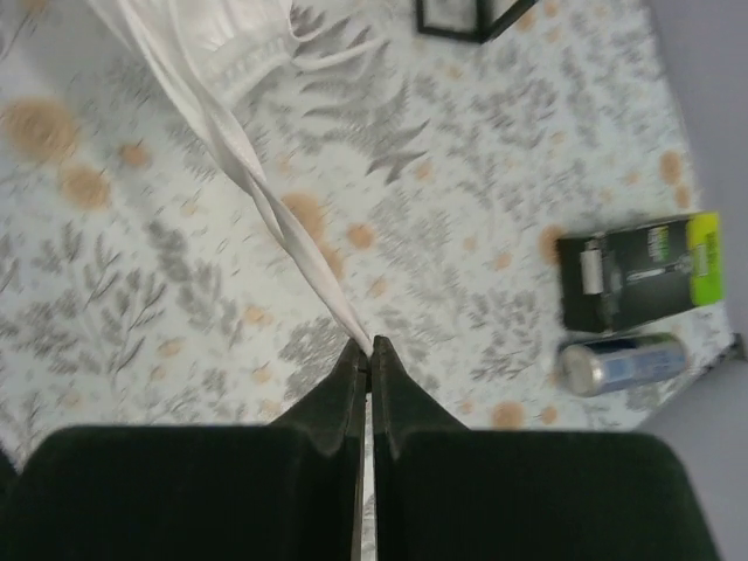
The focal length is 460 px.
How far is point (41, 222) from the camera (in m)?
0.290
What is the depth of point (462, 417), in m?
0.428
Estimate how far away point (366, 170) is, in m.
0.378
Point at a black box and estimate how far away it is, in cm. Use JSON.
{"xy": [627, 277], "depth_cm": 43.4}
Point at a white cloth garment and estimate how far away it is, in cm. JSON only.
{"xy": [208, 52], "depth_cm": 27.2}
